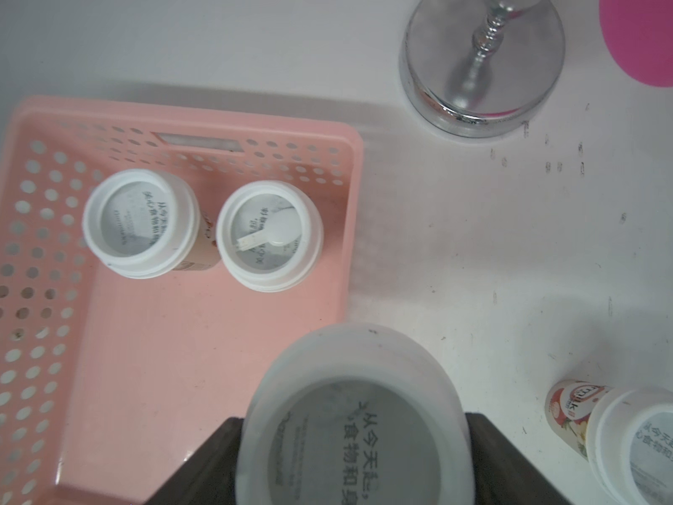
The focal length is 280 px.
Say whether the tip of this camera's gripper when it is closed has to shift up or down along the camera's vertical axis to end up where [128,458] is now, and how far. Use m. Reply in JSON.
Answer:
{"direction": "down", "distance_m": 0.113}

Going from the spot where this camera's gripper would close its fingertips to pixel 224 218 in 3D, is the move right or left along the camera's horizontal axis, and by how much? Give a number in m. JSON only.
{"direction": "left", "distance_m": 0.078}

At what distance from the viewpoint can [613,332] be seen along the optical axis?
246 millimetres

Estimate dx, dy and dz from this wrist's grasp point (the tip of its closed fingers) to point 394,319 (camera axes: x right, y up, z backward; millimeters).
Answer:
(49, -2, -160)

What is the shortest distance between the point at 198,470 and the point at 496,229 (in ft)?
0.907

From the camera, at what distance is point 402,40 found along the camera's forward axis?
11.76 inches

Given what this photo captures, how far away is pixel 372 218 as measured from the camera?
0.878 feet

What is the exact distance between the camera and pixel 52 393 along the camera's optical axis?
0.784ft

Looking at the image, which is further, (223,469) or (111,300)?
(111,300)

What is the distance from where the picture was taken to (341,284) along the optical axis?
175mm

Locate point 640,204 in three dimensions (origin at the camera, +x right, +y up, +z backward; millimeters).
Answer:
(278, 41, -263)

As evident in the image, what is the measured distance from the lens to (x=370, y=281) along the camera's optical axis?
0.258 m

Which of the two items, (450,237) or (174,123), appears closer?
(174,123)

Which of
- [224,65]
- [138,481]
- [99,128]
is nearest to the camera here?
[99,128]

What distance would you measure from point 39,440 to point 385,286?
32.4cm

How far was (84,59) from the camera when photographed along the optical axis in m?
0.305

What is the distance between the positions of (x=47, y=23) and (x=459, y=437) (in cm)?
50.4

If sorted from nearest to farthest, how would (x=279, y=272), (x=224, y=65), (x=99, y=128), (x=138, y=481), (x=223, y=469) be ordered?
(x=223, y=469), (x=279, y=272), (x=99, y=128), (x=138, y=481), (x=224, y=65)

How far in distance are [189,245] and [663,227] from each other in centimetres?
40.6

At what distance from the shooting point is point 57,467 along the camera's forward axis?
238 mm

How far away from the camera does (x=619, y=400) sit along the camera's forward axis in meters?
0.175

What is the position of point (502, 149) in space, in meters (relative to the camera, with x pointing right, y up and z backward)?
(0.158, 0.091, -0.275)

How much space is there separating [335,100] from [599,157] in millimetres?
254

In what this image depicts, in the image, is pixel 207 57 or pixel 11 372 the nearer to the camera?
pixel 11 372

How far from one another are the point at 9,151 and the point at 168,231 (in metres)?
0.143

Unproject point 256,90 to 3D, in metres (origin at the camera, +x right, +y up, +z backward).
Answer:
(-0.082, 0.154, -0.294)

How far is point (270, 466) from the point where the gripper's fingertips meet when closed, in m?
0.029
